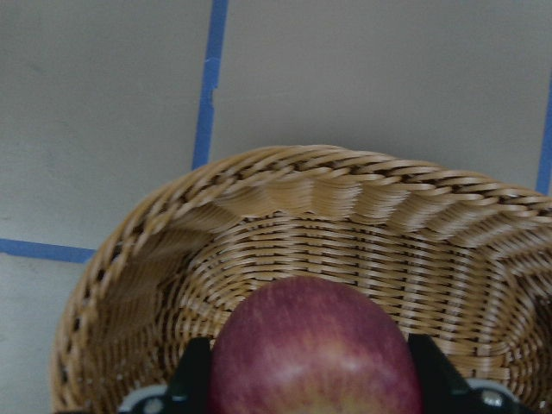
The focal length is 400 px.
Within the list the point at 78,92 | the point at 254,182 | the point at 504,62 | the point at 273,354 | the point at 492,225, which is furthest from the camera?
the point at 504,62

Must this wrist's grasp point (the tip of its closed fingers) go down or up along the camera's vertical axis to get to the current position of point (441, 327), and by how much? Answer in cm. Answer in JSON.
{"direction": "down", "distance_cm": 2.0}

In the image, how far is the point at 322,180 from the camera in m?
0.199

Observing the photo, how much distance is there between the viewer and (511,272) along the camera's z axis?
0.862 feet

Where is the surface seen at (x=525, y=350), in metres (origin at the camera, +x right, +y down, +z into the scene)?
(0.164, 0.095, 0.264)

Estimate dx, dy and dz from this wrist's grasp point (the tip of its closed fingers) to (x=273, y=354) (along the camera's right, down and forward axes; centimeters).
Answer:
(-1.3, -1.2, -3.7)

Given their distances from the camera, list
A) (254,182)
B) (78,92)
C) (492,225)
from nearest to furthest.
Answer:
(254,182) → (492,225) → (78,92)

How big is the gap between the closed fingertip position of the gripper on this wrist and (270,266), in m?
0.089

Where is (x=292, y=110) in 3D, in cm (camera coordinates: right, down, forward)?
(1.0, -6.3, 26.1)

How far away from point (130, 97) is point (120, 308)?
130 millimetres

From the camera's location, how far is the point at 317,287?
0.472ft

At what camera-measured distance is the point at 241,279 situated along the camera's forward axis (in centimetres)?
24.4

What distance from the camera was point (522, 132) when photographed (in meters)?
0.275

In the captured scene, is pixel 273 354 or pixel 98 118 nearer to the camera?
pixel 273 354

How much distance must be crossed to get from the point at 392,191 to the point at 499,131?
12.4 cm

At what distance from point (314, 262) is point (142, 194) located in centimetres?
11.7

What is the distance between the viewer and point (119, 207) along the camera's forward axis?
256 millimetres

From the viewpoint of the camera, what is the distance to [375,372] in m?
0.122

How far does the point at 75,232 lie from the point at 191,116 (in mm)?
105

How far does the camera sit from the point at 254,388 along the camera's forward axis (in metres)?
0.120

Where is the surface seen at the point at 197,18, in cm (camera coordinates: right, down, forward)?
(-5.1, -11.9, 25.2)

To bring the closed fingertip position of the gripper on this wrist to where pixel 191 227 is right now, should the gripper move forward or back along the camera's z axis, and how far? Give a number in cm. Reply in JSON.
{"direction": "forward", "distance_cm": 4.9}

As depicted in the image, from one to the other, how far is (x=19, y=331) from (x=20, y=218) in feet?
0.239

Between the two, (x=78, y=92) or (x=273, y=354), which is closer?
(x=273, y=354)

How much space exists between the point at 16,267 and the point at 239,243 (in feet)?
0.471

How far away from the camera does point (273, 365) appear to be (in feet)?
0.399
